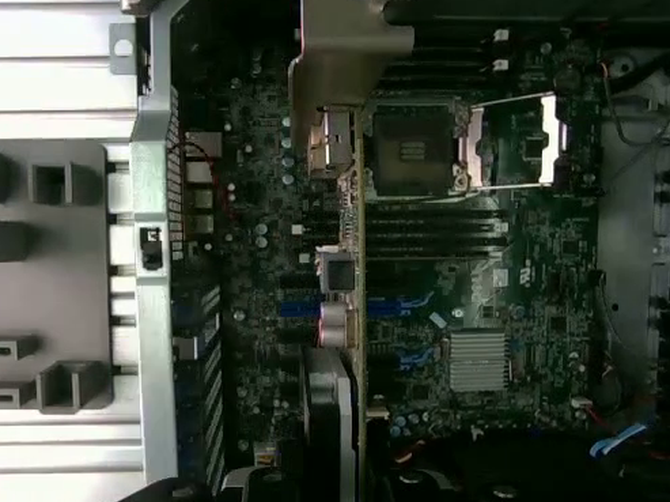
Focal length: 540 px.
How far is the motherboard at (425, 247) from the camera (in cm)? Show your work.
Real span ~ 28.8 cm
Opposite edges: (215, 257), (596, 240)
Apparent span = sqrt((596 - 215)**2 + (257 - 240)**2) = 381 px
Depth = focal length * real span / apparent span = 540 * 28.8 / 381 = 40.8 cm
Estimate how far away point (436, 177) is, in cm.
39.4
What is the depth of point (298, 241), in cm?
38.6
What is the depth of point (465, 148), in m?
0.387
